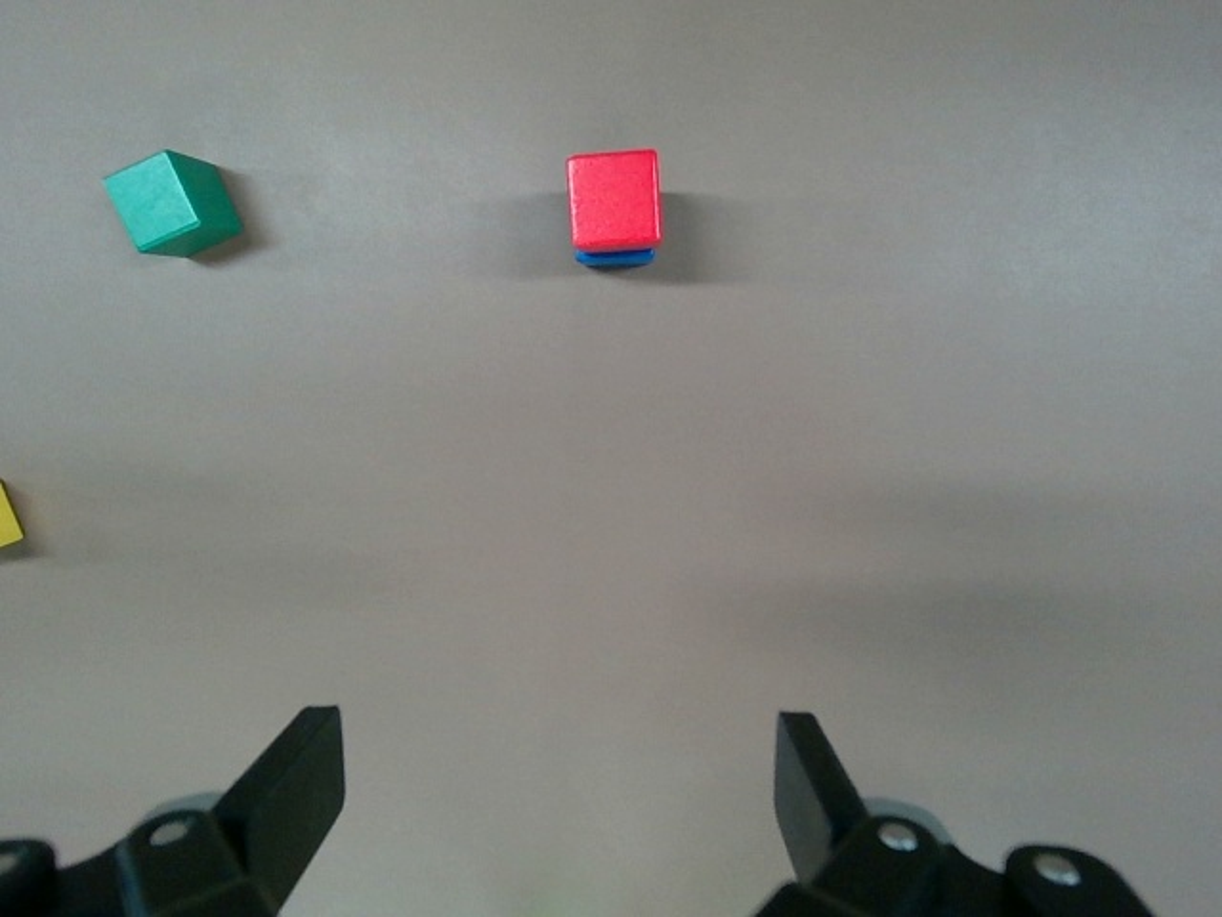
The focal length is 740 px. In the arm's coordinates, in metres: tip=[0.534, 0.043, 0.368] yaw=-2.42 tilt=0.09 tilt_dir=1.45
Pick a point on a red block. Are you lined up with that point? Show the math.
Red block: at (613, 186)
Spot straight below the gripper: (629, 455)
Offset right in the image ≈ -0.004 m
Offset up in the image ≈ 0.166 m
Image right, in the arm's axes = (cos(yaw), sin(yaw)) = (cos(-2.42), sin(-2.42)) = (-0.751, -0.661)
Image up, in the arm's axes = (-sin(yaw), cos(yaw)) = (0.661, -0.751)
Move = offset right × image right + offset up × image up = -0.004 × (-0.751, -0.661) + 0.166 × (0.661, -0.751) = (0.113, -0.122) m
Goal = tip + move = (0.534, 0.043) + (0.113, -0.122) = (0.647, -0.079) m
Length of the move = √(0.113² + (-0.122)²) = 0.166 m
Lined up (within 0.02 m)? 0.166 ≥ 0.02, so no
